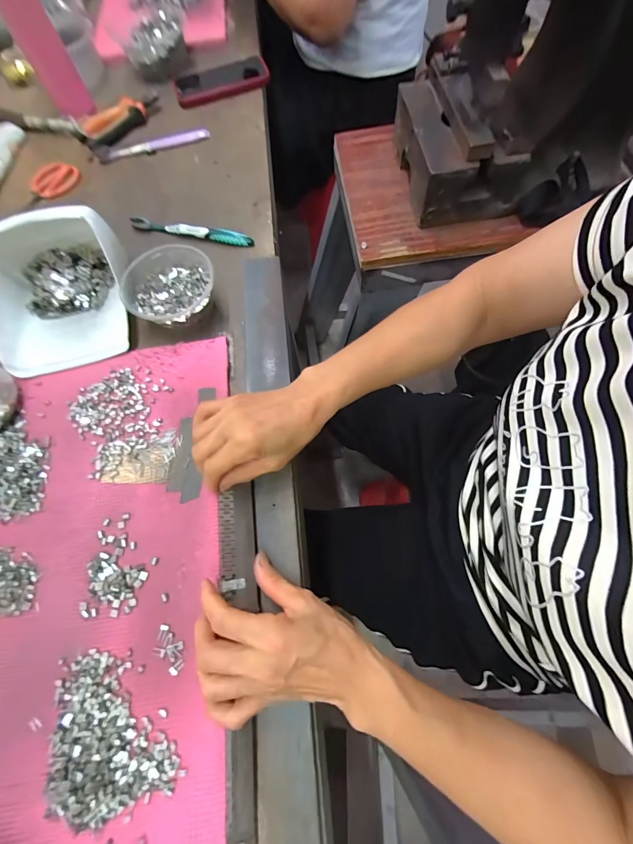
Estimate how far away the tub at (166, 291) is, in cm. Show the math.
Edges: (119, 285), (213, 285)
Real size across the view: about 11.4 cm
Size in the image = 213 - 119 = 94 px
Focal length: about 340 px
Distance from the camera = focal length * real size / size in the image = 340 * 11.4 / 94 = 41.2 cm
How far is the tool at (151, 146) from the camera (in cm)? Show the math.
Edges: (96, 157), (210, 135)
Real size across the view: about 19.2 cm
Size in the image = sqrt((210 - 96)^2 + (157 - 135)^2) = 116 px
Distance from the camera = focal length * real size / size in the image = 340 * 19.2 / 116 = 56.3 cm
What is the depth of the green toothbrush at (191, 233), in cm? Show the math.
Edges: (130, 221), (254, 242)
Real size across the view: about 17.6 cm
Size in the image = sqrt((254 - 130)^2 + (242 - 221)^2) = 126 px
Distance from the camera = focal length * real size / size in the image = 340 * 17.6 / 126 = 47.5 cm
